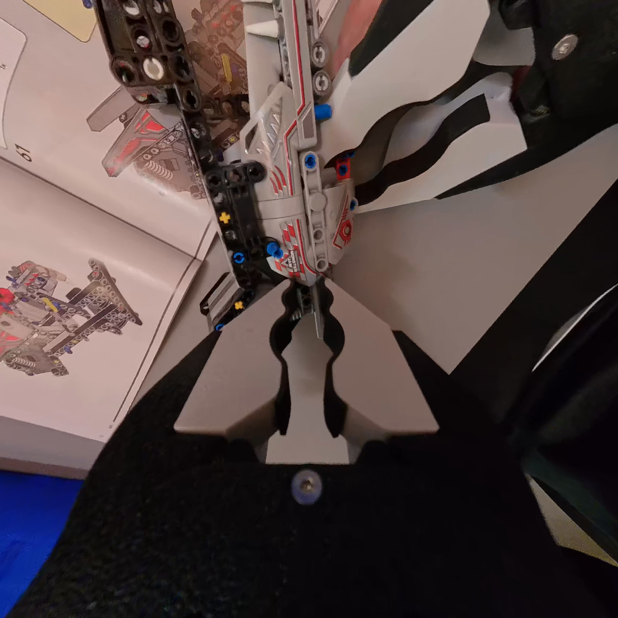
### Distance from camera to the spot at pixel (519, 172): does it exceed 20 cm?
No

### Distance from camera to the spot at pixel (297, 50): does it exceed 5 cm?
Yes

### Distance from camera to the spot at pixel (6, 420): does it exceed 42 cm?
No

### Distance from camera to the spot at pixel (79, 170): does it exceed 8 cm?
Yes

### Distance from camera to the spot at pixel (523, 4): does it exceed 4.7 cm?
Yes

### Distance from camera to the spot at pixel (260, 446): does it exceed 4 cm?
Yes

